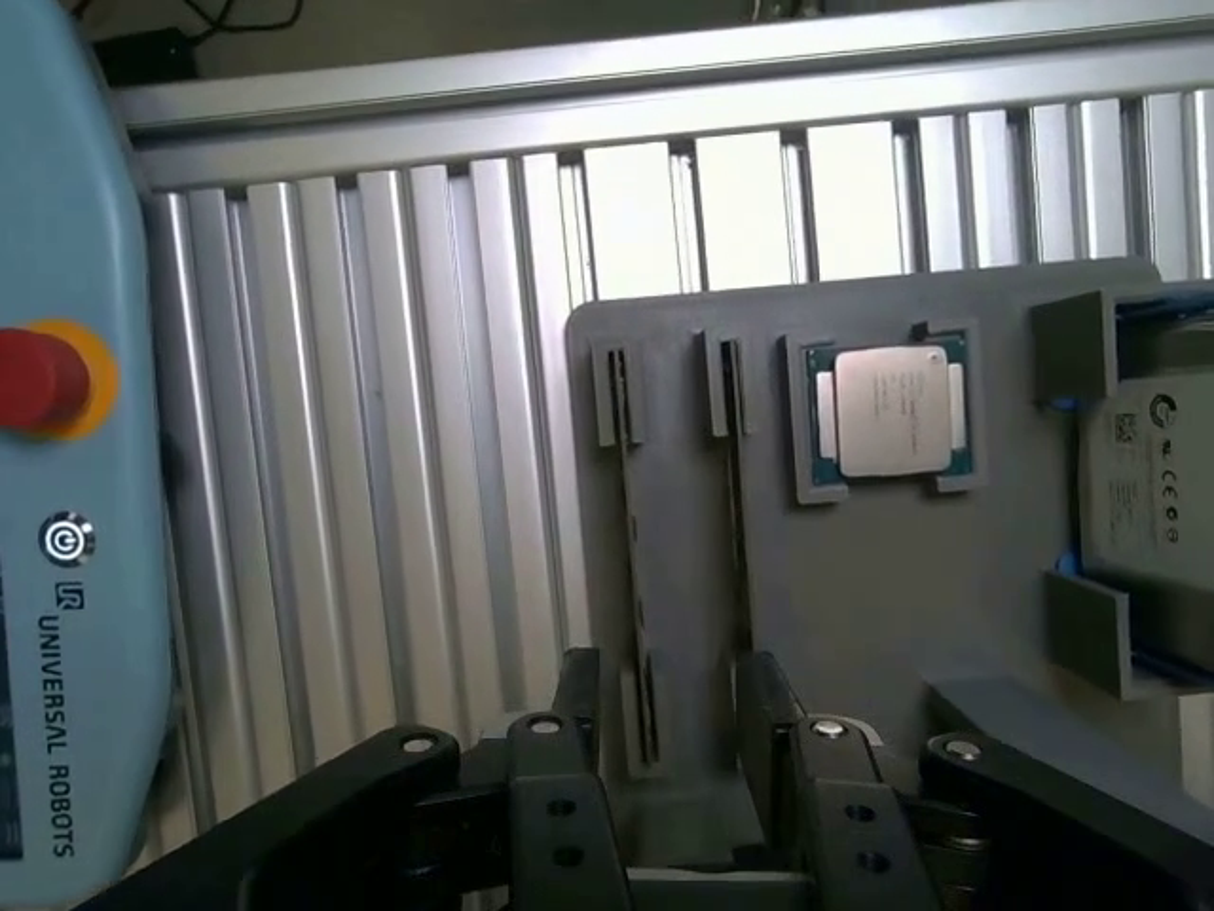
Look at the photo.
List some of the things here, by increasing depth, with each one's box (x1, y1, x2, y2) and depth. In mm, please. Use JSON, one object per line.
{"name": "silver CPU processor", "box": [814, 345, 966, 478], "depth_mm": 246}
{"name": "gray plastic tray", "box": [569, 260, 1176, 848], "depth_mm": 264}

